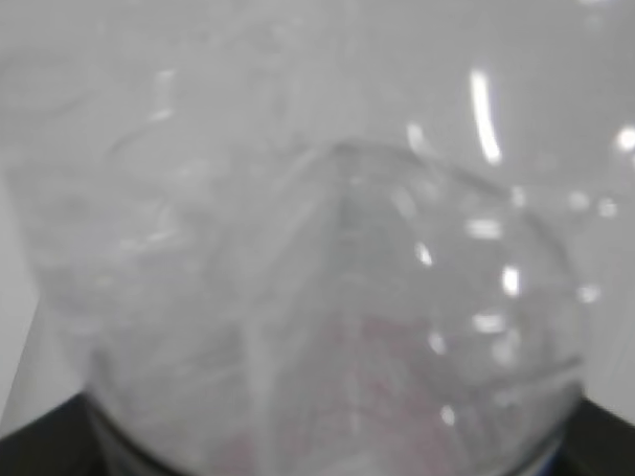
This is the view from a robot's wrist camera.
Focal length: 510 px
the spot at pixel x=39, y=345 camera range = 410 mm
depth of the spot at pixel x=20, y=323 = 397 mm
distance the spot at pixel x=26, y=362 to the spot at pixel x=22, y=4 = 273 mm
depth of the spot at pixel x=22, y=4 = 389 mm
